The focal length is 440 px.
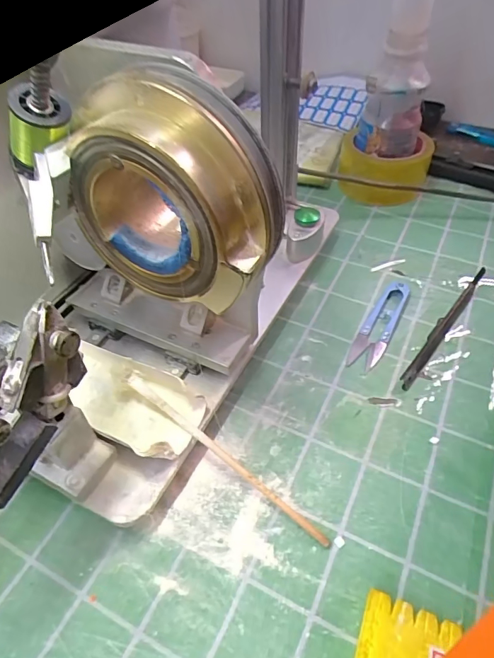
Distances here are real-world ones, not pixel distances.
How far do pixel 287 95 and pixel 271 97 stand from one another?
0.015 metres

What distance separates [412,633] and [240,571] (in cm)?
9.1

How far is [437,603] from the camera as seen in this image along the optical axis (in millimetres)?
235

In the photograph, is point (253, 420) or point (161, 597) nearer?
point (161, 597)

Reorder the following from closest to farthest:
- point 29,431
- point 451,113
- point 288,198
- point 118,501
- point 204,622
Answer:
point 29,431 < point 204,622 < point 118,501 < point 288,198 < point 451,113

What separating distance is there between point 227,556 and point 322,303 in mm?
218

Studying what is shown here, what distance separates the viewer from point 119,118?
20.8cm

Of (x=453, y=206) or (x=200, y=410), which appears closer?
(x=200, y=410)

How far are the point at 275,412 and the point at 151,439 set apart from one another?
0.089m

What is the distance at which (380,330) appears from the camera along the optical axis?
1.194 feet

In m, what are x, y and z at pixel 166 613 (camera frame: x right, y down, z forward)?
(-0.043, 0.151, 0.236)

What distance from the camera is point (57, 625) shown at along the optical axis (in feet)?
0.768

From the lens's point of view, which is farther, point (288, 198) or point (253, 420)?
point (288, 198)

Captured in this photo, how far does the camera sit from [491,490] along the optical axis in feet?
0.900

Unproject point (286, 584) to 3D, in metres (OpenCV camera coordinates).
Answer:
(0.022, 0.140, 0.242)

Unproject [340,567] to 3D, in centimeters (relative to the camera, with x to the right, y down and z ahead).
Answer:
(5.3, 13.4, 24.8)

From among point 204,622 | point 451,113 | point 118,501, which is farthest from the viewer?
point 451,113

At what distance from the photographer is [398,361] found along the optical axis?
34.3 cm

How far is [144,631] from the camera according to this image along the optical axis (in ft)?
0.758

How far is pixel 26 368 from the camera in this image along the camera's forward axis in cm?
18.3

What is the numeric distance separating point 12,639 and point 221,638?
0.358 feet

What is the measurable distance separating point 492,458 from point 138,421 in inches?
9.14

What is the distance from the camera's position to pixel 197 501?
276mm
